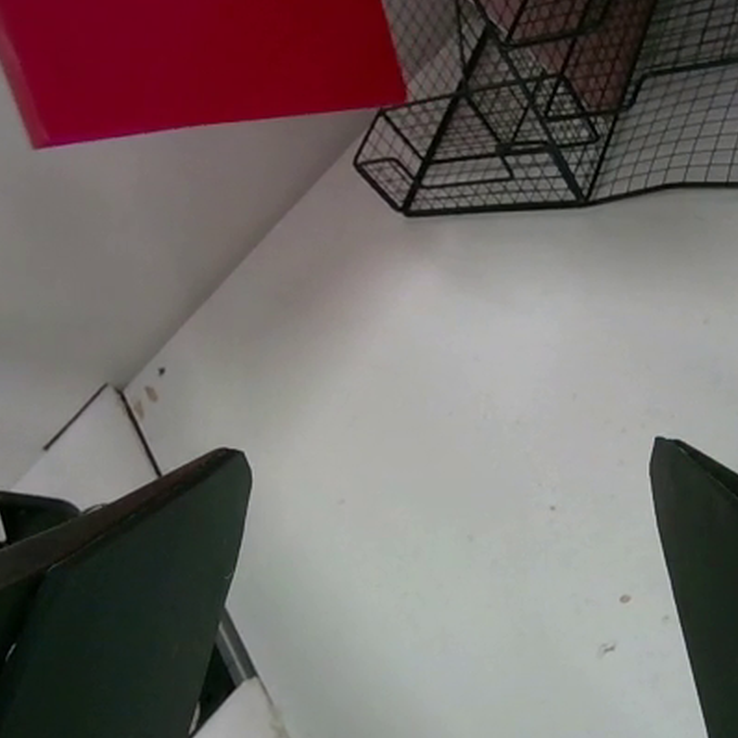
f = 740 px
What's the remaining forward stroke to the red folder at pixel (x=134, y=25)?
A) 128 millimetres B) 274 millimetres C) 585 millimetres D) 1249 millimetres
B) 274 millimetres
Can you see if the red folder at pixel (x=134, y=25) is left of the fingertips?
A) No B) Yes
B) Yes
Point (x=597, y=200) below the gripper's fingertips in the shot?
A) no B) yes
A) no
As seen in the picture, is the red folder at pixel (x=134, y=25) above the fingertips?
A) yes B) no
A) yes
